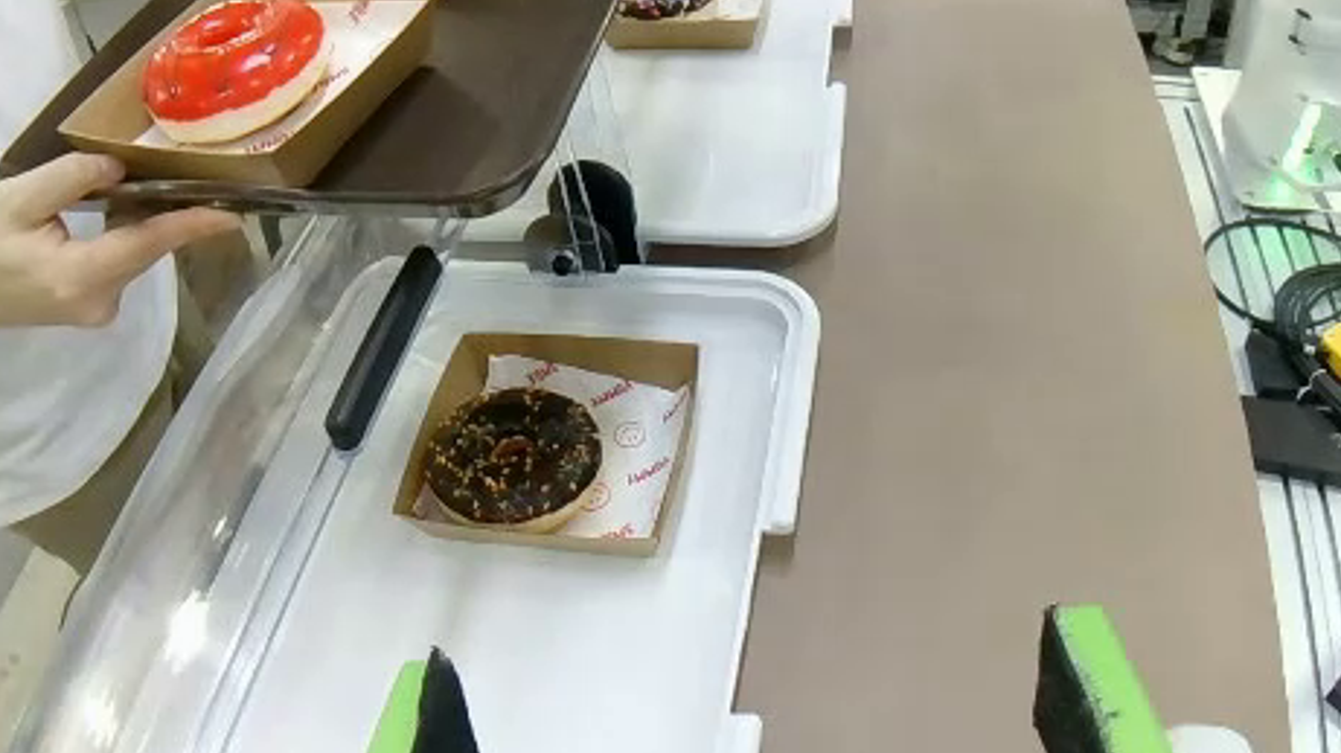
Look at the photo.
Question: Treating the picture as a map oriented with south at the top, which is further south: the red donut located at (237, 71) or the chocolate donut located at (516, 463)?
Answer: the red donut

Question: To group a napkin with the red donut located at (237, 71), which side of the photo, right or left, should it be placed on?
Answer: left

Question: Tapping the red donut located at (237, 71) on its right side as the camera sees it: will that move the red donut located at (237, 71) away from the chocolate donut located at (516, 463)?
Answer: yes

